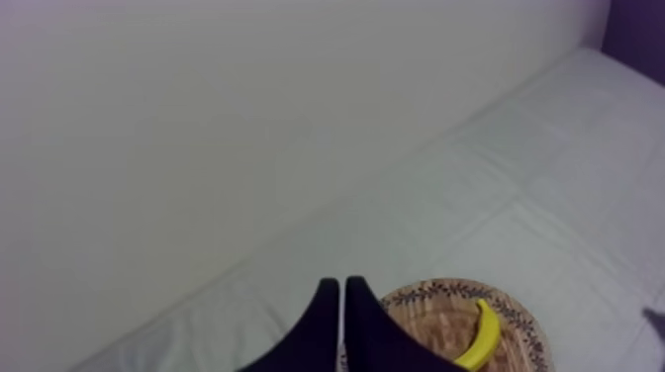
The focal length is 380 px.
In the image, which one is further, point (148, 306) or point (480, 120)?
point (480, 120)

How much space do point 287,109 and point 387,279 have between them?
33.4 centimetres

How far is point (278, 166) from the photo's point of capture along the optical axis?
0.60 m

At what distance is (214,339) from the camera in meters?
0.62

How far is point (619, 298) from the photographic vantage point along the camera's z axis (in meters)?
0.50

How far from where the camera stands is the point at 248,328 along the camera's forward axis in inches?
24.81

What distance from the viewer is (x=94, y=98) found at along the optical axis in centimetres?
39.7

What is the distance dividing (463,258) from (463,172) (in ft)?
0.68

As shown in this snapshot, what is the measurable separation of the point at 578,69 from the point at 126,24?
3.667ft

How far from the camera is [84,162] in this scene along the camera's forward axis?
425mm

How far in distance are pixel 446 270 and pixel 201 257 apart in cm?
41.9

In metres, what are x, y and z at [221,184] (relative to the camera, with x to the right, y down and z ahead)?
(-0.165, -0.007, 0.556)

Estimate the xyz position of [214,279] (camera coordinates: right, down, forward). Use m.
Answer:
(-0.208, 0.159, 0.644)

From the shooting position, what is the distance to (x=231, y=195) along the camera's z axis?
575mm

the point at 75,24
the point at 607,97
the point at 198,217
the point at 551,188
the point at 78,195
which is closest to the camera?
the point at 75,24

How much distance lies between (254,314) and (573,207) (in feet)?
2.10

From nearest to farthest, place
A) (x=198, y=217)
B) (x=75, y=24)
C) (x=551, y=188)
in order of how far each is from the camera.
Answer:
(x=75, y=24)
(x=198, y=217)
(x=551, y=188)

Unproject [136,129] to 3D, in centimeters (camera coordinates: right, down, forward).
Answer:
(-25.6, -7.9, 45.0)

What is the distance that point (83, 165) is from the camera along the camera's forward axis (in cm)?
42.7

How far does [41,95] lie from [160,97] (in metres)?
0.16

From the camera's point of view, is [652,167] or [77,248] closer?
[77,248]

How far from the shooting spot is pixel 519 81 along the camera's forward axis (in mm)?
886

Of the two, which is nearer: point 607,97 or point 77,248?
point 77,248
